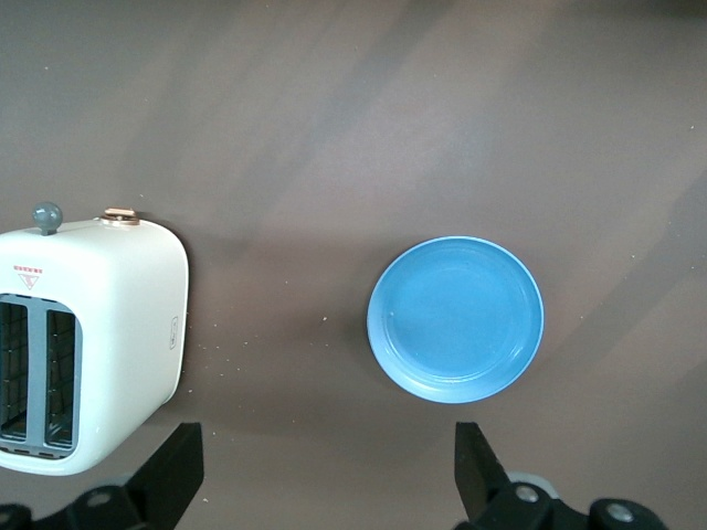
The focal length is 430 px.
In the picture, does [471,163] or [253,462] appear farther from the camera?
[253,462]

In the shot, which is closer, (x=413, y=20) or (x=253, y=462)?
(x=413, y=20)

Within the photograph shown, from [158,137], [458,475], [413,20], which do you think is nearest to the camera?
[458,475]

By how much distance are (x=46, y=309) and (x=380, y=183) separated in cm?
34.1

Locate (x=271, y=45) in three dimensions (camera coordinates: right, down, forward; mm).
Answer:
(-93, -243, 461)

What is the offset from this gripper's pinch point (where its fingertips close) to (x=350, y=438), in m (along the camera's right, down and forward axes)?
(0.002, 0.154, 0.381)

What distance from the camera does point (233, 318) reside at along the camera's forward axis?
0.52 metres

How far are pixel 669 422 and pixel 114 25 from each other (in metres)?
0.80

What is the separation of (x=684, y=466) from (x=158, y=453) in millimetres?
651

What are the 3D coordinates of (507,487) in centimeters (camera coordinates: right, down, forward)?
(3.8, 5.6, 10.8)

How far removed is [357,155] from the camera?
479mm

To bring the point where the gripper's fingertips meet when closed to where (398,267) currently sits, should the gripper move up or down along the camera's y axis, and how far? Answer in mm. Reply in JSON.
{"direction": "up", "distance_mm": 64}

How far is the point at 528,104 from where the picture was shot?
18.18 inches

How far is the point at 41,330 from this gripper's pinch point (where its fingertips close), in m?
0.33

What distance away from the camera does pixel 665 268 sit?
0.49m

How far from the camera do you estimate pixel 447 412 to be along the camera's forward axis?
1.750 ft

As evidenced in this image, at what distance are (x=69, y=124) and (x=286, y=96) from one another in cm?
25.3

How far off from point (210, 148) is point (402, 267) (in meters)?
0.26

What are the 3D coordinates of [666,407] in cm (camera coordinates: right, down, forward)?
(38.0, 17.0, 52.1)

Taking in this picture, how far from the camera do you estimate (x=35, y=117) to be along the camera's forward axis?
485 millimetres

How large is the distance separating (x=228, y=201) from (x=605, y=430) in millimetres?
539

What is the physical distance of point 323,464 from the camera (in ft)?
1.82

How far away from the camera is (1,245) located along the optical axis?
13.65 inches

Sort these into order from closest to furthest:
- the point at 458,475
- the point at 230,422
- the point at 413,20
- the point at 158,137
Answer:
the point at 458,475 → the point at 413,20 → the point at 158,137 → the point at 230,422

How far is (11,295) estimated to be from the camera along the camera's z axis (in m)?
0.35

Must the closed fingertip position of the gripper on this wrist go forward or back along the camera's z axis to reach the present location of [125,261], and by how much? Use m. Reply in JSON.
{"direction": "forward", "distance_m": 0.220}

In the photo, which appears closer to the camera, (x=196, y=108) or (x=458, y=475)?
(x=458, y=475)
